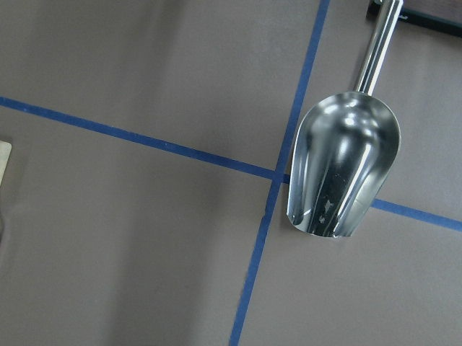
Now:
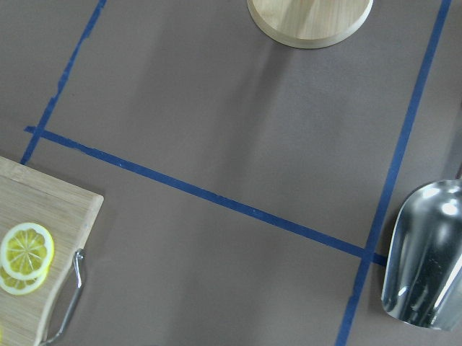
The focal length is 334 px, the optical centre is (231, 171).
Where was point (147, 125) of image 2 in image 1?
[50, 66]
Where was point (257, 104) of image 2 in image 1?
[162, 34]
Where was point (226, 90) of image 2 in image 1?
[129, 22]
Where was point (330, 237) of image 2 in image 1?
[241, 163]
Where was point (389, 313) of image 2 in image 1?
[296, 227]
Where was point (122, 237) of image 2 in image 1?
[35, 182]
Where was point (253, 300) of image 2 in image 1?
[171, 230]
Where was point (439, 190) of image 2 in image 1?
[338, 104]
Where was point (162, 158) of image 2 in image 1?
[68, 99]
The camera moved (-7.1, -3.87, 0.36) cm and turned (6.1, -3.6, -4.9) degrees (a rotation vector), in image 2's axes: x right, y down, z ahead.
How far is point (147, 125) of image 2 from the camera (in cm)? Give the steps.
Match in image 1: (50, 66)
Lens distortion: small
Corrected for the turn = (50, 66) rotated by (-6.1, 3.6, 4.9) degrees = (88, 93)
Parallax in x = 88 - 147 = -59 px
Pixels from centre = 88 - 231 = -143 px
Depth = (focal length × move right - pixels from centre × move ahead) / parallax = (334 × (-7.1) - (-143) × 0.36) / (-59) = (-2371.4 - (-51.48)) / (-59) = -2319.92 / (-59) = 39.3 cm
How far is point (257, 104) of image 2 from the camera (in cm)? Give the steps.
Match in image 1: (162, 34)
Lens distortion: small
Corrected for the turn = (162, 34) rotated by (-6.1, 3.6, 4.9) degrees = (196, 71)
Parallax in x = 196 - 257 = -61 px
Pixels from centre = 196 - 231 = -35 px
Depth = (focal length × move right - pixels from centre × move ahead) / parallax = (334 × (-7.1) - (-35) × 0.36) / (-61) = (-2371.4 - (-12.6)) / (-61) = -2358.8 / (-61) = 38.7 cm
